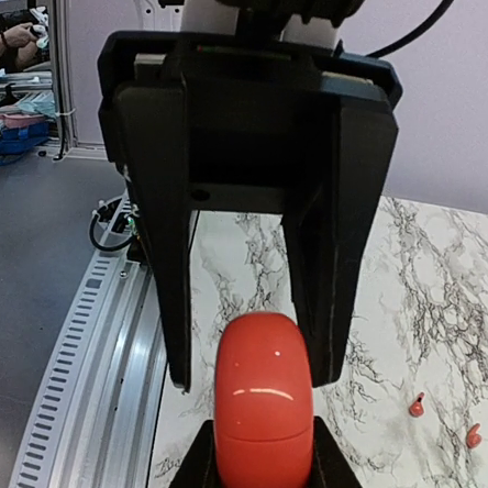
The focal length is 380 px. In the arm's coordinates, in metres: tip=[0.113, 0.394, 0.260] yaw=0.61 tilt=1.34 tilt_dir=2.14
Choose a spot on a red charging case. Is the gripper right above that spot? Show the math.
Red charging case: at (263, 372)
Spot straight below the gripper: (264, 435)
Offset right in the picture ≈ -0.006 m
Offset up in the picture ≈ 0.000 m
Picture right, in the arm's axes = (cos(yaw), sin(yaw)) = (cos(0.61), sin(0.61)) = (0.820, 0.573)
Picture up, in the arm's axes = (-sin(yaw), cos(yaw)) = (-0.573, 0.820)
Move = offset right × picture right + offset up × picture up = -0.006 × (0.820, 0.573) + 0.000 × (-0.573, 0.820) = (-0.005, -0.003) m
Goal = tip + move = (0.113, 0.394) + (-0.005, -0.003) = (0.108, 0.391) m
Length of the move = √((-0.005)² + (-0.003)²) = 0.006 m
Lined up (within 0.02 m)? 0.006 < 0.02, so yes
